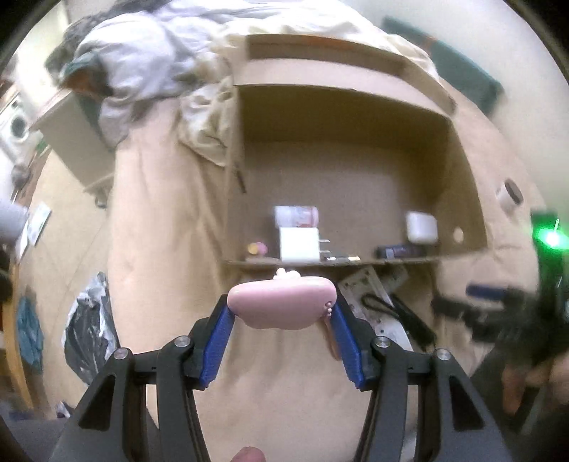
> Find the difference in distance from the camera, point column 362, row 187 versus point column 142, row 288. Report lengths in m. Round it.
0.06 metres
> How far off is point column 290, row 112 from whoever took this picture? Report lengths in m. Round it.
0.23 metres
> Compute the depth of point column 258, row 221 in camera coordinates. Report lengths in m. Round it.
0.26 metres
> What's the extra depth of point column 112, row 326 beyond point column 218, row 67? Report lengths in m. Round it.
0.13 metres
